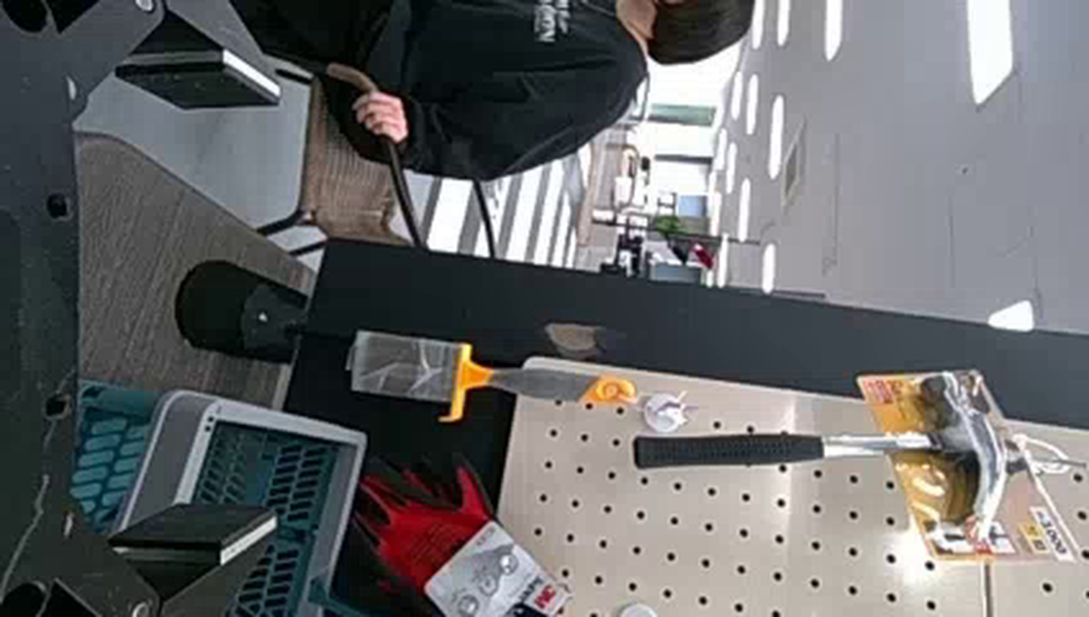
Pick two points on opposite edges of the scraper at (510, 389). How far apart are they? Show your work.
Actual size ≈ 23.6 cm
Edge pixels: (350, 369), (622, 403)
Size in the image = √((622 − 350)² + (403 − 369)²) = 274 px
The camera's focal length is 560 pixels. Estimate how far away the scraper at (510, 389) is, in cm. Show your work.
Depth = focal length × actual size ÷ size in the image = 560 × 23.6 ÷ 274 = 48.2 cm
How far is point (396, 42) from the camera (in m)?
1.032
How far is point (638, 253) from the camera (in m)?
4.722
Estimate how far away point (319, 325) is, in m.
0.575
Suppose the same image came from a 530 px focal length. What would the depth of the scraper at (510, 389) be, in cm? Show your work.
Depth = focal length × actual size ÷ size in the image = 530 × 23.6 ÷ 274 = 45.6 cm
